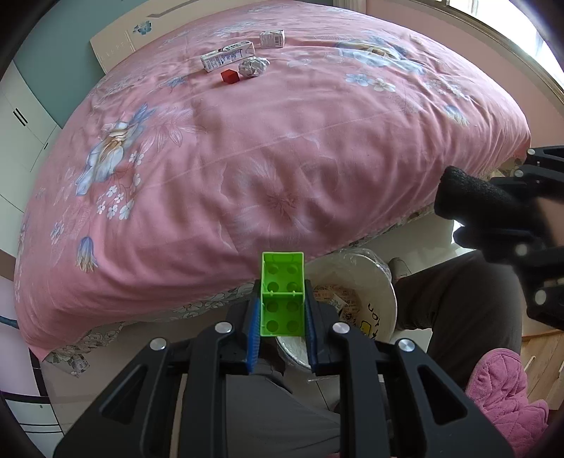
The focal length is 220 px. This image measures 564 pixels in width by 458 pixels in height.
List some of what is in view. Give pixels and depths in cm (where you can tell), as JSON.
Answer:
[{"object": "long white carton", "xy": [227, 55], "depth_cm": 34.6}, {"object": "red cube", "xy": [229, 75], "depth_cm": 30.3}, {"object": "green toy brick", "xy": [282, 292], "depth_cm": 10.2}, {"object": "small white box", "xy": [272, 38]}, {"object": "pink quilted garment", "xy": [500, 384]}, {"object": "pink flowered bedspread", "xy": [282, 140], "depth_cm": 22.7}]

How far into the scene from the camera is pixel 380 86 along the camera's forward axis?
25.2 cm

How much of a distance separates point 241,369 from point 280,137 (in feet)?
0.75

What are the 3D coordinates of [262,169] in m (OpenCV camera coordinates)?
(-0.024, -0.070, 0.226)

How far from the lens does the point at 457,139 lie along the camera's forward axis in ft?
0.76

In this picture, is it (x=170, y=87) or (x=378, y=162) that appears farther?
(x=170, y=87)

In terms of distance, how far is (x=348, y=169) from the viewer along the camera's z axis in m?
0.23

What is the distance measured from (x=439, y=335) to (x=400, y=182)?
26.6cm

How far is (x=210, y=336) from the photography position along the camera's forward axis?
7.2 cm

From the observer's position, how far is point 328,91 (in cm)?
25.2

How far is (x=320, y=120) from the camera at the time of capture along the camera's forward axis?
0.766 ft

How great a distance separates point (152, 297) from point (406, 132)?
411 mm

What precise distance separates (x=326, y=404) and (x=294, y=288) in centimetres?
69.1

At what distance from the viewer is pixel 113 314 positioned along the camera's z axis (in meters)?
0.25

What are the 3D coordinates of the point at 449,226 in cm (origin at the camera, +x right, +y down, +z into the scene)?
(70.9, -3.5, 72.6)

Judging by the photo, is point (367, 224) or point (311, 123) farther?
point (367, 224)

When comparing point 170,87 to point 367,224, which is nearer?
point 367,224

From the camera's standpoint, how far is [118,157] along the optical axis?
0.28 meters
